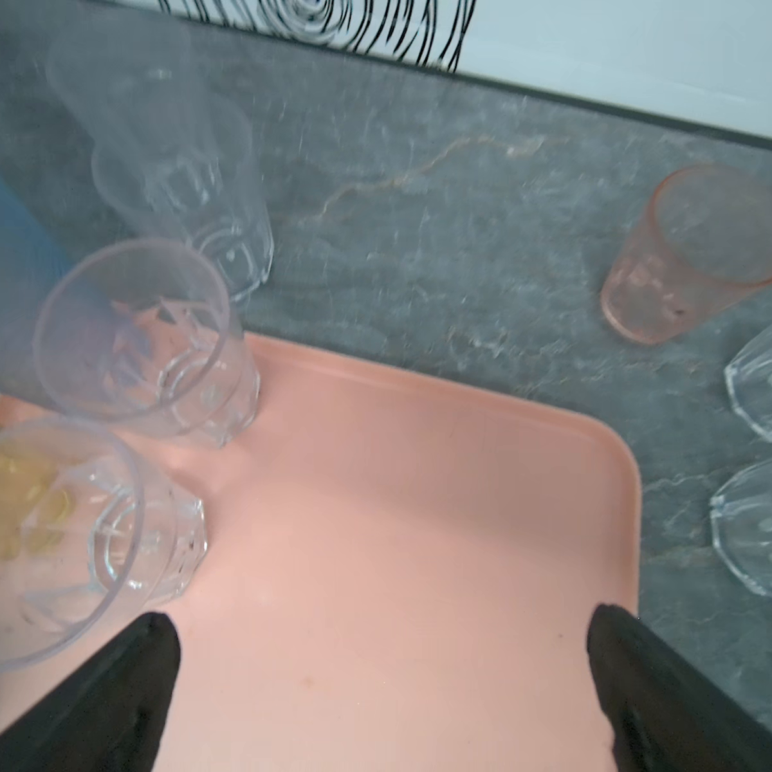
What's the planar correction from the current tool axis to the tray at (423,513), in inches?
You'd move 1.0 in right and 3.4 in down.

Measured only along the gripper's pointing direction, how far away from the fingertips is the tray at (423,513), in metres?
Close to 0.128 m.

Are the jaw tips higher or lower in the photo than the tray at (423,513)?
In the photo, the jaw tips appear lower than the tray at (423,513).

